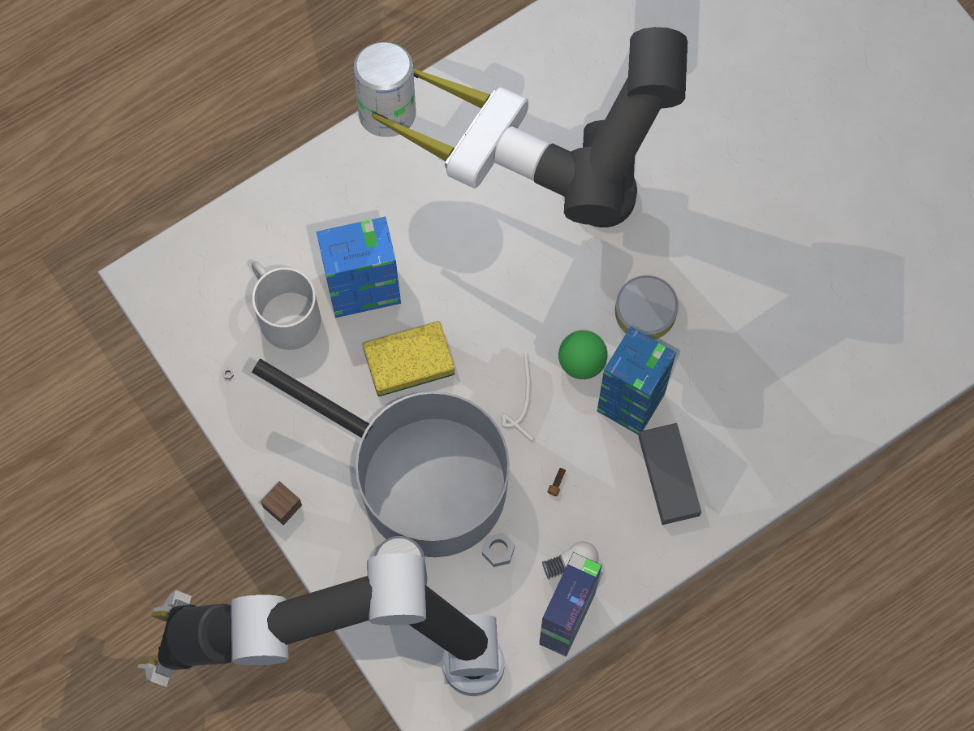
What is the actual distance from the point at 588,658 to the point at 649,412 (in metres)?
0.820

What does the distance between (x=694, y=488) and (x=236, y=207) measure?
0.751 metres

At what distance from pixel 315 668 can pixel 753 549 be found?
0.757m

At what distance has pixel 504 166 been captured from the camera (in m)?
2.721

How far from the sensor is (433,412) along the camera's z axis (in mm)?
2939

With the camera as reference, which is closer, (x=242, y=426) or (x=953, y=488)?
(x=242, y=426)

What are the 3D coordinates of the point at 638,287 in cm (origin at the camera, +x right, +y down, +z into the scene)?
(20.7, -10.6, 299.0)

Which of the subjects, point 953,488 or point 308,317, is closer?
point 308,317

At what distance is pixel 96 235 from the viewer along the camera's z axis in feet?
12.562

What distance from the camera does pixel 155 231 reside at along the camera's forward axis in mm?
3831

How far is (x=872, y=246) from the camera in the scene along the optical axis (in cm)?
304.4

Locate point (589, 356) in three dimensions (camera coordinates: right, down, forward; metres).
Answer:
(0.138, -0.011, 2.931)

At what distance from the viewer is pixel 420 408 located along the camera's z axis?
2.917 m

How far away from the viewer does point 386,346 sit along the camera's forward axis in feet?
9.744

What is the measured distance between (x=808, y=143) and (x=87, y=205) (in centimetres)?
138.2

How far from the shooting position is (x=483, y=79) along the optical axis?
3.120 metres

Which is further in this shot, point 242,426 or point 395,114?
point 242,426
